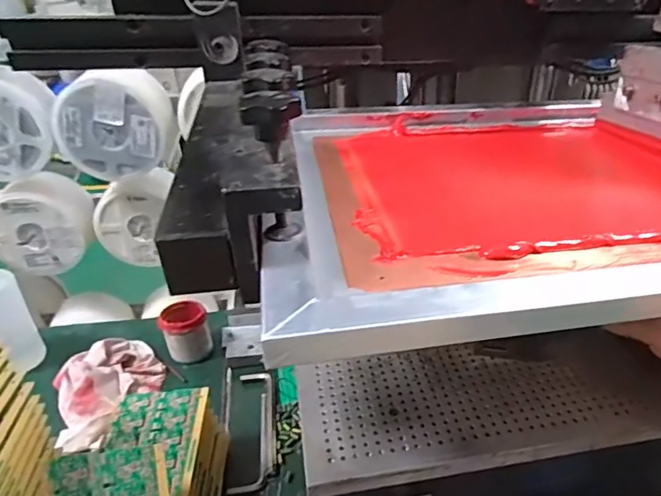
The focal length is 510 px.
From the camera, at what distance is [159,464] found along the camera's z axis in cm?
44.4

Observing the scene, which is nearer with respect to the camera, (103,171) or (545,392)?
(545,392)

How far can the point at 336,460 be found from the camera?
1.276 ft

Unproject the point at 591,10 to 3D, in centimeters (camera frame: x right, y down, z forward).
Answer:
(32.0, -28.5, 61.9)

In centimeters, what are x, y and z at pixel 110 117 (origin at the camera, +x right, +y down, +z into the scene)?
(-36.9, -21.7, 97.2)

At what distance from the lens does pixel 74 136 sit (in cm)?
99.8

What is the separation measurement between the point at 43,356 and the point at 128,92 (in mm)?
466

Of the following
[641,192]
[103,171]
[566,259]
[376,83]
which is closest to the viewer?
[566,259]

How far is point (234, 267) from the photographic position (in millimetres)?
310

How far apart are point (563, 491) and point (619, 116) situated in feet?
1.444

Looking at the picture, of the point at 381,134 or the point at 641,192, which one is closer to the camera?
the point at 641,192

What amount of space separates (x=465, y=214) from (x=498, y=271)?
0.092 m

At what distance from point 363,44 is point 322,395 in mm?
418

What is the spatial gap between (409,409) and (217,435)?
0.278 m

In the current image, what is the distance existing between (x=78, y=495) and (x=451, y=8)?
67.0cm

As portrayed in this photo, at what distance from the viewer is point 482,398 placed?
435 millimetres

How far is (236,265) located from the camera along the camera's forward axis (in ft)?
1.002

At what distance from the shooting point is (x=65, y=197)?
3.813 feet

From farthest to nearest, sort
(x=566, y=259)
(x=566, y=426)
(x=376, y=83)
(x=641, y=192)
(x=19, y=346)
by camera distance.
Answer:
1. (x=376, y=83)
2. (x=19, y=346)
3. (x=641, y=192)
4. (x=566, y=426)
5. (x=566, y=259)

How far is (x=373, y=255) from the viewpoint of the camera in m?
0.348

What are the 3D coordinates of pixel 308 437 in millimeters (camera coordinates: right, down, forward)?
(-15, 156, 409)

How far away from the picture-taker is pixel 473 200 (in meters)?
0.427

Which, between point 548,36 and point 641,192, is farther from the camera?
point 548,36
